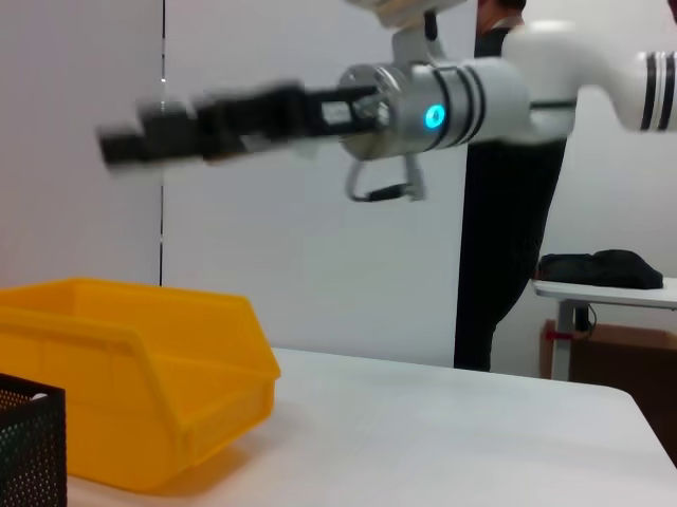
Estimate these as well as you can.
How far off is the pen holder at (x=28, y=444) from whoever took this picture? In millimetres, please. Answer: 309 millimetres.
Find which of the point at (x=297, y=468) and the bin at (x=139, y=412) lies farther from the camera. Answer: The point at (x=297, y=468).
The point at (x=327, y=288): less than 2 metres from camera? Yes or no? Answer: Yes.
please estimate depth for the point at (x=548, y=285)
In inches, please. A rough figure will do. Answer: 83 inches.
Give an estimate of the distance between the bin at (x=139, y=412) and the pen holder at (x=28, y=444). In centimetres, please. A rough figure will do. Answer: 12 centimetres.
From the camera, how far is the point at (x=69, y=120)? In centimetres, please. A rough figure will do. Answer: 68 centimetres.
